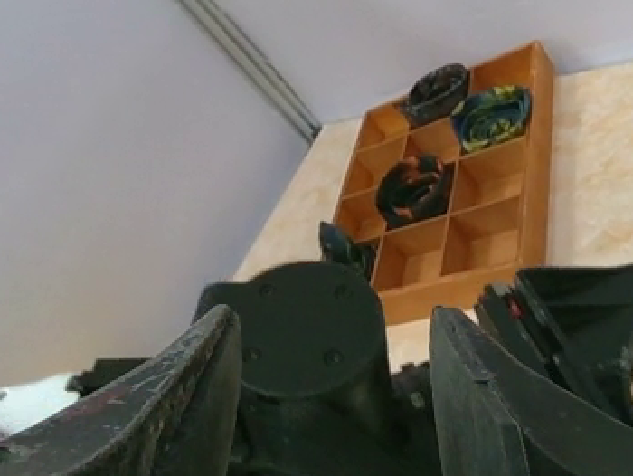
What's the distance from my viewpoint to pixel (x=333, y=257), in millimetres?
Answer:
About 778 mm.
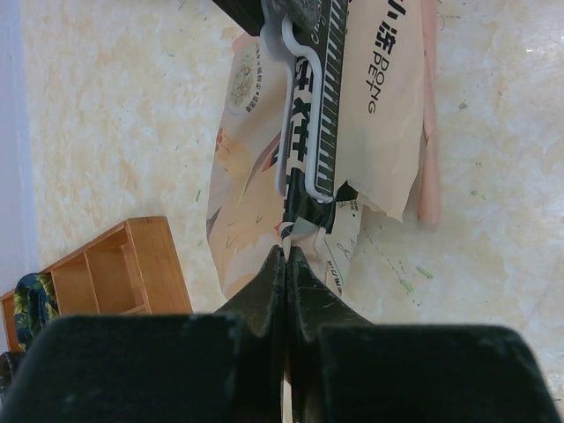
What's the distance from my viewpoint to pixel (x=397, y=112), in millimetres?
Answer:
About 188 mm.
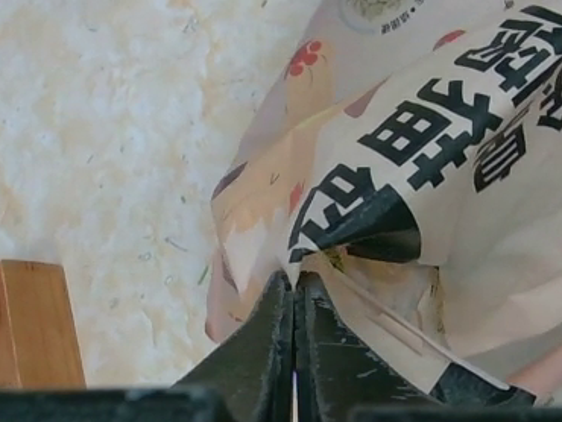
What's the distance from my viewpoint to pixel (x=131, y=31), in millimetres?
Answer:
About 422 mm.
